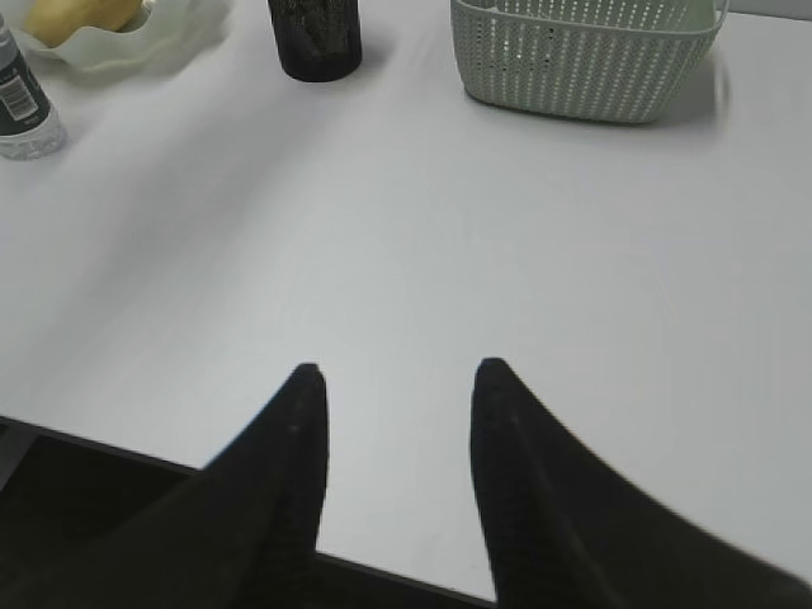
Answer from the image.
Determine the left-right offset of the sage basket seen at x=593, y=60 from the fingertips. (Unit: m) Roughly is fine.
0.15 m to the right

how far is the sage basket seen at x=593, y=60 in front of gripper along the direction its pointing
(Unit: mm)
380 mm

